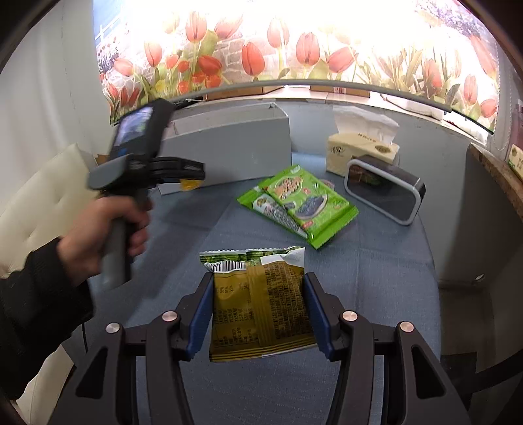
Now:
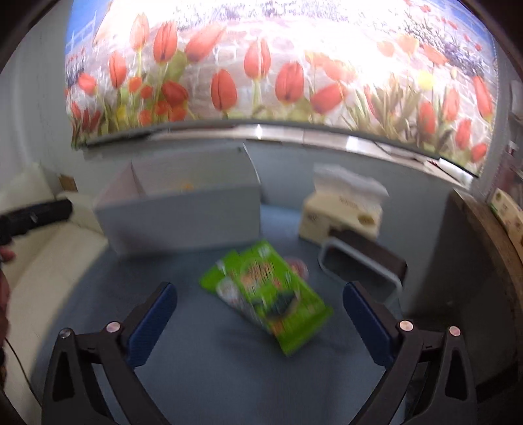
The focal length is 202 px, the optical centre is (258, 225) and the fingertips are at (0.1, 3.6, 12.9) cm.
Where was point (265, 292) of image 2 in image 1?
[296, 197]
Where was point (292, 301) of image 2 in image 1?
[320, 203]
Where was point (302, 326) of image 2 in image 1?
[329, 221]
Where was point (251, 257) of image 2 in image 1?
[283, 176]
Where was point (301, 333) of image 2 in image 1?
[329, 227]
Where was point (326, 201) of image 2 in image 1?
[347, 136]
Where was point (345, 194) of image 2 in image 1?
[362, 130]
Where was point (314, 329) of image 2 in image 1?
[340, 222]
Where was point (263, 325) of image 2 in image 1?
[295, 225]
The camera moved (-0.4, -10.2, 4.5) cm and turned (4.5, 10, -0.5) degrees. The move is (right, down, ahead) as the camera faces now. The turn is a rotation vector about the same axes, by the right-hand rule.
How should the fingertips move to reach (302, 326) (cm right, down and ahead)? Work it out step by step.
Same point in image 1: (329, 221)
Lens distortion: too large to triangulate
Depth ≈ 20.9 cm
Right of the camera ≈ 5.1 cm
Down from the camera ≈ 11.7 cm
Offset = (right, down, depth) − fingertips = (5.1, 11.7, 20.9) − (0.1, 3.6, 12.9) = (5.0, 8.1, 8.0) cm
Would closing now pinch that exact spot? no
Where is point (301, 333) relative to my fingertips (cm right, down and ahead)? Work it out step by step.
Same point in image 1: (329, 227)
Lens distortion: too large to triangulate
Depth ≈ 20.5 cm
Right of the camera ≈ 5.0 cm
Down from the camera ≈ 12.5 cm
Offset = (right, down, depth) − fingertips = (5.0, 12.5, 20.5) − (0.1, 3.6, 12.9) = (4.9, 8.9, 7.6) cm
Would closing now pinch that exact spot? no
